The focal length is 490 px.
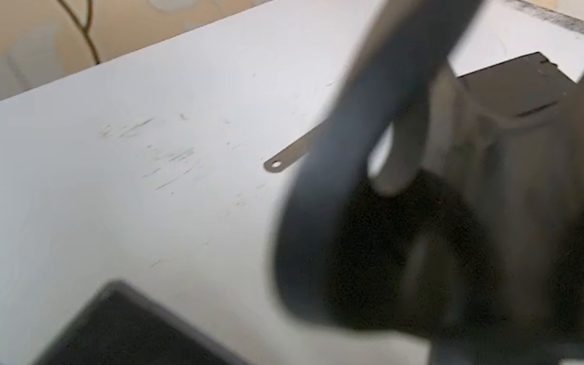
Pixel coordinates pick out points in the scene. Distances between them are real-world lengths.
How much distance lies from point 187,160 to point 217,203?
0.222 ft

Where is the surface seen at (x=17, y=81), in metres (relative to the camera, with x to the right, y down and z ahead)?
(-0.271, -0.102, 0.653)

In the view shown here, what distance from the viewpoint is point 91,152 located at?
1.610 ft

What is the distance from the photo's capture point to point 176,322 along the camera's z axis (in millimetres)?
96

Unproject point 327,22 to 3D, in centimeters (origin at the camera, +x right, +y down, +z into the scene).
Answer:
(4.6, -17.9, 60.5)

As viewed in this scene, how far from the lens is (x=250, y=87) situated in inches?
20.51

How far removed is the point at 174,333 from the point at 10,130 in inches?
20.04

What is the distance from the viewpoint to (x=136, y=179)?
0.445 meters

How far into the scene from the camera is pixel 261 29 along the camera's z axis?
623 millimetres

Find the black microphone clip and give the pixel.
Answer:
(539, 197)

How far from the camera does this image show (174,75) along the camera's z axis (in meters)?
0.571

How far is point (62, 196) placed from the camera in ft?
1.475

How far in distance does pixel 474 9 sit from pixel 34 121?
1.833ft

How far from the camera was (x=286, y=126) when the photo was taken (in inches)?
17.95

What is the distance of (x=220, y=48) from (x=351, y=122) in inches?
22.27
